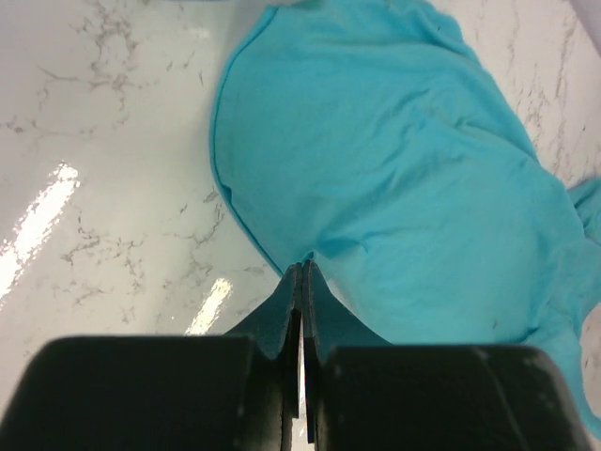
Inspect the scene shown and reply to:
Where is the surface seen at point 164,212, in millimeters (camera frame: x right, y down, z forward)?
(-98, -10, 255)

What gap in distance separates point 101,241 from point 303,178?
5.89 inches

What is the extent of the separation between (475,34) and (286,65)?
0.733 feet

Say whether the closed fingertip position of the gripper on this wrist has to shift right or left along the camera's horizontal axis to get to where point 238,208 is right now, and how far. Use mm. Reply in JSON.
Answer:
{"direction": "left", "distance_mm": 49}

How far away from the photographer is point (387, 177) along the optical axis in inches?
12.81

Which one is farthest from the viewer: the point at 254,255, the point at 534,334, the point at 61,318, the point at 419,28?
the point at 534,334

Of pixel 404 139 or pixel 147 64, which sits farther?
pixel 404 139

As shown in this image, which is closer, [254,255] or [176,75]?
[176,75]

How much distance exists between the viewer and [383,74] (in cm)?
31.4

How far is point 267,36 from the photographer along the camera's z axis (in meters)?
0.268

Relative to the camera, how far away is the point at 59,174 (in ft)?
0.736

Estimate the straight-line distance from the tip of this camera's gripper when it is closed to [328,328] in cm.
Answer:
6.6

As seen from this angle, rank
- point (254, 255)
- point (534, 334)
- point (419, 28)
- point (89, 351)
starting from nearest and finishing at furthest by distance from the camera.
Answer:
point (89, 351) → point (254, 255) → point (419, 28) → point (534, 334)

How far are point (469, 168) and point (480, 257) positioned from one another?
0.099 meters

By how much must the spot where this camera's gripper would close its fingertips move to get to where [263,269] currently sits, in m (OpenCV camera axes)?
(-0.032, 0.015, 0.144)

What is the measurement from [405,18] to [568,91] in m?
0.281

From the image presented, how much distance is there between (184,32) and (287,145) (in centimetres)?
10.4

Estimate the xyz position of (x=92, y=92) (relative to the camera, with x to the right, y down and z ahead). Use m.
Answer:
(-0.133, -0.084, 0.227)

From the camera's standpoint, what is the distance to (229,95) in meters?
0.264

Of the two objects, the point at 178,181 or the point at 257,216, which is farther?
the point at 257,216

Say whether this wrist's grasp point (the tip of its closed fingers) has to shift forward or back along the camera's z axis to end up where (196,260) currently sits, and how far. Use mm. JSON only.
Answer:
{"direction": "forward", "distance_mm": 119}

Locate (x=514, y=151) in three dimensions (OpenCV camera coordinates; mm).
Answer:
(221, -80, 388)

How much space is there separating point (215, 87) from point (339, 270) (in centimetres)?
17.1

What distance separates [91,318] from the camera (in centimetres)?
24.1

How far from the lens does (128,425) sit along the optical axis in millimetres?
29

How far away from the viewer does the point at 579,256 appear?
469 millimetres

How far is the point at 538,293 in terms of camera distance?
0.451 meters
